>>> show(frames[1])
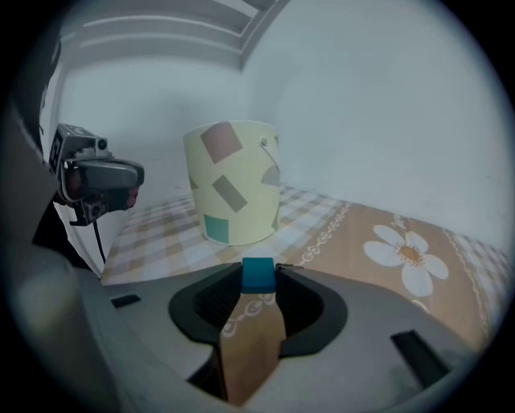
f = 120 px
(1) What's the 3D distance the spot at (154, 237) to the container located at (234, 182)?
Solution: about 9.2 inches
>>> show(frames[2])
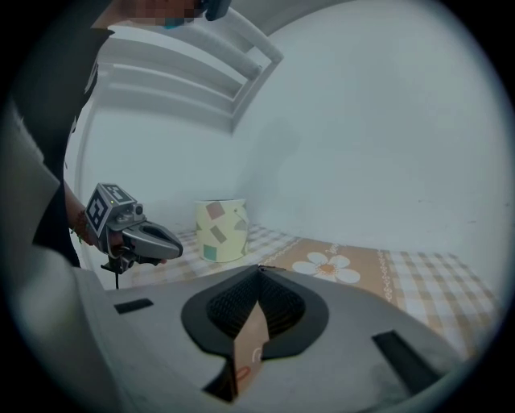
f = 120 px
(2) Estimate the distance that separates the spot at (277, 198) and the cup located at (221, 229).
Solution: about 14.7 inches
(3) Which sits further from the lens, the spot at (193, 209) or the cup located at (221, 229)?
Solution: the spot at (193, 209)
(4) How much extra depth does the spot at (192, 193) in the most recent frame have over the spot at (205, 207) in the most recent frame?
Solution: about 14.3 inches
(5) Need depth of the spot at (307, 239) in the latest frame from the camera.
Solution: about 19.9 inches
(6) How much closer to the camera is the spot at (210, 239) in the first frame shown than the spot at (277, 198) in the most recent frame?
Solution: 16.6 inches
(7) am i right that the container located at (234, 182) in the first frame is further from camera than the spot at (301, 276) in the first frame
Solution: yes
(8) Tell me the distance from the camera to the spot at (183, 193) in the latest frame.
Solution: about 25.7 inches
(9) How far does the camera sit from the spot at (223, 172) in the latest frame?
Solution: about 33.3 inches
